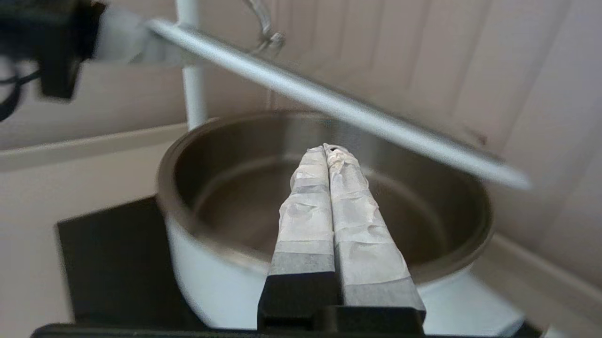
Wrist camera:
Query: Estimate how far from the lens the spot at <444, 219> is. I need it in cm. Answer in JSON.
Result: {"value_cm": 33.9}
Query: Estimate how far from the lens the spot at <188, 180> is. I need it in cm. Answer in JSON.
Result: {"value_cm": 34.3}
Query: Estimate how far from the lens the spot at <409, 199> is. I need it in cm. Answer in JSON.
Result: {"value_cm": 39.5}
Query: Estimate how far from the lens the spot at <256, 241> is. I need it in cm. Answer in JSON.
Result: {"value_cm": 35.9}
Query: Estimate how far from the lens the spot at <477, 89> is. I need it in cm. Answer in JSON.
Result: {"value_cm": 38.1}
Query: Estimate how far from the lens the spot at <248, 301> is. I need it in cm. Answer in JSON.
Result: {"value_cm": 21.1}
